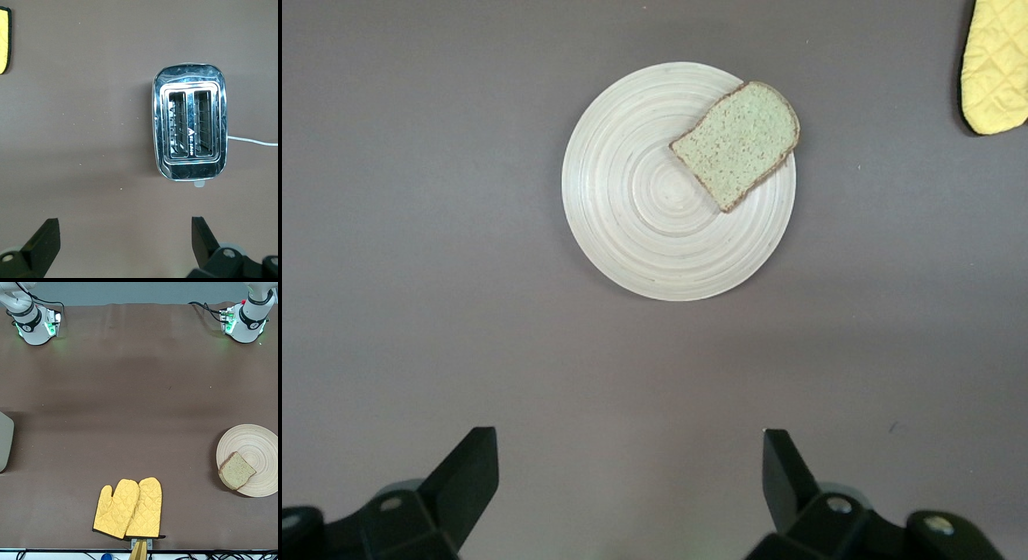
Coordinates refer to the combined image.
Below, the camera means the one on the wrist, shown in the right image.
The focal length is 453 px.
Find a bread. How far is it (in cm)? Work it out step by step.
Position in the image: (738, 142)
Edge pixels: (697, 178), (787, 101)
Apparent size = sqrt((787 - 697)^2 + (178 - 101)^2) = 118 px
Actual size ≈ 14.2 cm
Depth = focal length * actual size / apparent size = 453 * 14.2 / 118 = 54.5 cm
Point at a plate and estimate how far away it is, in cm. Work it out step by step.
Position in the image: (645, 210)
Edge pixels: (608, 88), (741, 283)
Apparent size = sqrt((741 - 608)^2 + (283 - 88)^2) = 236 px
Actual size ≈ 30.6 cm
Depth = focal length * actual size / apparent size = 453 * 30.6 / 236 = 58.7 cm
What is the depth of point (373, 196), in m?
0.63
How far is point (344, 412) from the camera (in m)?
0.67
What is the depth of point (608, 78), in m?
0.61
